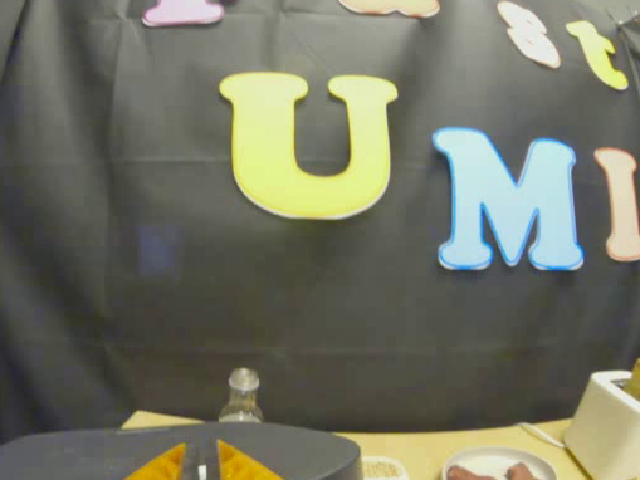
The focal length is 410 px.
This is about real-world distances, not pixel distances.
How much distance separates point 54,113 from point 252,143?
0.441m

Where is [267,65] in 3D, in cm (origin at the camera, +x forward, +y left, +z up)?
(77.5, 8.9, 41.7)

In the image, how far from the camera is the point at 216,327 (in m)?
0.726

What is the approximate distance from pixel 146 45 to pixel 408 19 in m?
0.616

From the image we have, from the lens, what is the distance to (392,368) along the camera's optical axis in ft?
2.560

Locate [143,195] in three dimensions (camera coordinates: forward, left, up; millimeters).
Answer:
(717, 335, 102)

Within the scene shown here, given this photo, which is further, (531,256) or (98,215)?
(531,256)

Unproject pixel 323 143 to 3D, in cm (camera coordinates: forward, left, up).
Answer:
(77.0, -1.4, 21.2)

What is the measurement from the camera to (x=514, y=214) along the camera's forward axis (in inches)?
31.23

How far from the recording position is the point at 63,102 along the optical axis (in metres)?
0.697

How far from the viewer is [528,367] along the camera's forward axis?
82.0 centimetres

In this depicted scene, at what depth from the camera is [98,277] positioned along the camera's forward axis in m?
0.695

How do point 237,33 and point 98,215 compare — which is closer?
point 98,215

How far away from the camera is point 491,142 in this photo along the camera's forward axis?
0.798 meters

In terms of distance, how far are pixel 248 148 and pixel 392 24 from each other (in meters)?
0.504

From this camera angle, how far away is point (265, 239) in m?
0.734

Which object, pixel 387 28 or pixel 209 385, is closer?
pixel 209 385

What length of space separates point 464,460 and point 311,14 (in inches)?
41.94

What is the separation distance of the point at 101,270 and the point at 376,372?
0.602m

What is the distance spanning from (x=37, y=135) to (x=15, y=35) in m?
0.396

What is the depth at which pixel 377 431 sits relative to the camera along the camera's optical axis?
789 millimetres
